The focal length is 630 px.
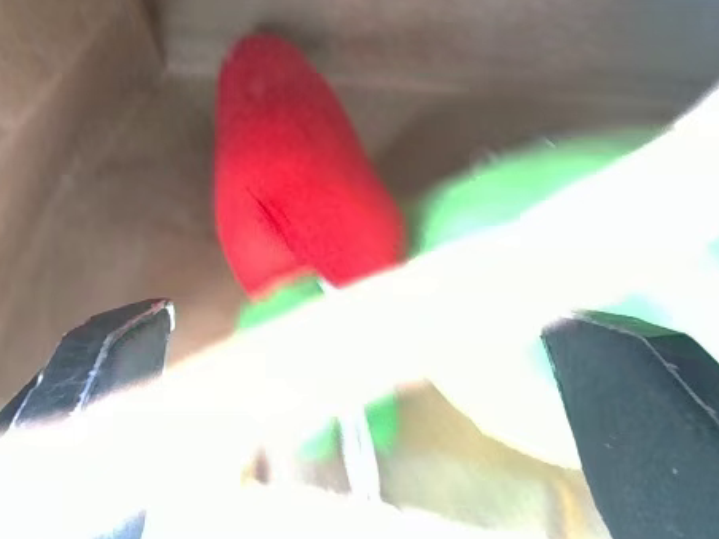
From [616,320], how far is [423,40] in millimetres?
196

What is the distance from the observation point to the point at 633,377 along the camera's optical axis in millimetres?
84

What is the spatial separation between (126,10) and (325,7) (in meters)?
0.081

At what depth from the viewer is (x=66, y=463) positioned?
0.222 feet

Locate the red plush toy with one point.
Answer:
(293,180)

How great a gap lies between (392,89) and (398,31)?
2.5cm

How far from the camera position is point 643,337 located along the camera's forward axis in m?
0.082

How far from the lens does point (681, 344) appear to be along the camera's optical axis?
8.1 cm

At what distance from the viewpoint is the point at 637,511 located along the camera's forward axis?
0.085 m

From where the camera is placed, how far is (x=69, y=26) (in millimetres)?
208

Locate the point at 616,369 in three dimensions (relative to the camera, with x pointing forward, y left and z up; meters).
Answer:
(0.088, -0.035, -0.014)

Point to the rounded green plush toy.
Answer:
(524, 202)

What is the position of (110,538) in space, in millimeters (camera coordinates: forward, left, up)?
(73, 30, -32)

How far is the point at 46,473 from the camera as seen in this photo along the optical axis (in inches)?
2.58

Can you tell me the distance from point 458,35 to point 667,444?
0.213 meters

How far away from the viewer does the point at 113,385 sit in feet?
0.249
